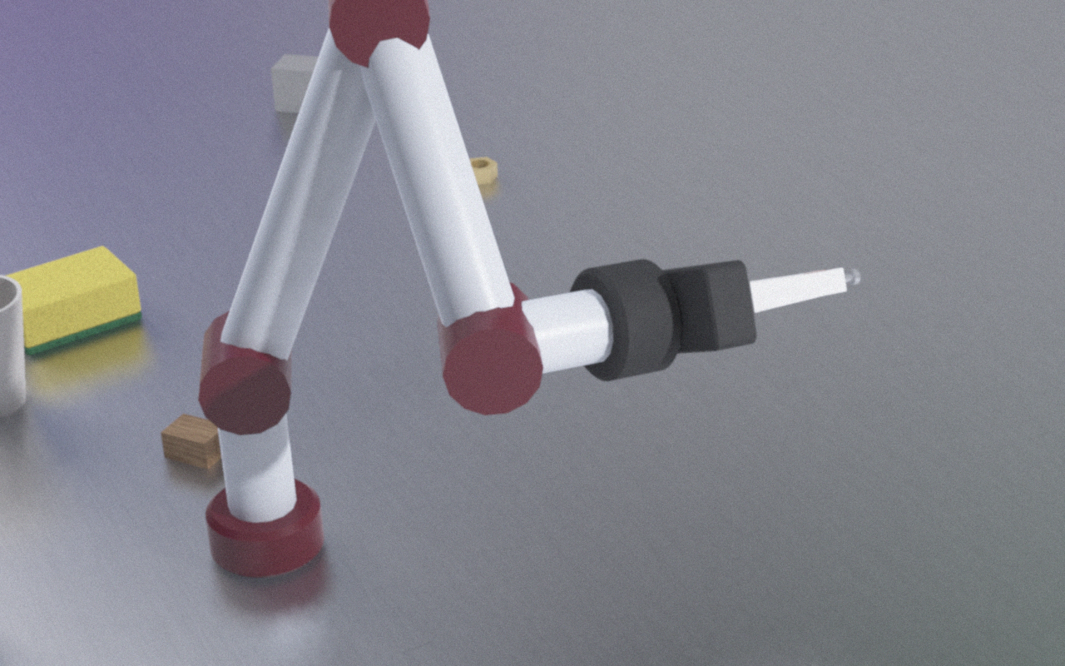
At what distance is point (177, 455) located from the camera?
4.943ft

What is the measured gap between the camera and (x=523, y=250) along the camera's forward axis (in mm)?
1763

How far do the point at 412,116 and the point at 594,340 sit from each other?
166 mm

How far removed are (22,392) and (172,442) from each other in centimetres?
14.8

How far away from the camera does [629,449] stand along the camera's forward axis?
4.919 feet

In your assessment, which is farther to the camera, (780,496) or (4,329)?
(4,329)

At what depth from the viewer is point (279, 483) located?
1.370 metres

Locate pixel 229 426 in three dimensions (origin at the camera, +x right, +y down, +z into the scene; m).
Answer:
(-0.186, 0.057, 1.331)

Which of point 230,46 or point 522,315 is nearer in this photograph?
point 522,315

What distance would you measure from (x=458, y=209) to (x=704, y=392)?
0.396m

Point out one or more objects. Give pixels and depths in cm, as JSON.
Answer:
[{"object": "sponge", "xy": [76, 299], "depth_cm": 164.8}]

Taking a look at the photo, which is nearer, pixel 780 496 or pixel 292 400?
pixel 780 496

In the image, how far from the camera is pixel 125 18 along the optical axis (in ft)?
7.389

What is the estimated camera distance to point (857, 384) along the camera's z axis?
61.49 inches

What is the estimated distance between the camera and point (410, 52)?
3.997 feet

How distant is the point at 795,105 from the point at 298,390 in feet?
2.073

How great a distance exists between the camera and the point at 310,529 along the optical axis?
1385 millimetres

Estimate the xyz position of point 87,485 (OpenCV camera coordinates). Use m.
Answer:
(-0.305, 0.105, 1.487)
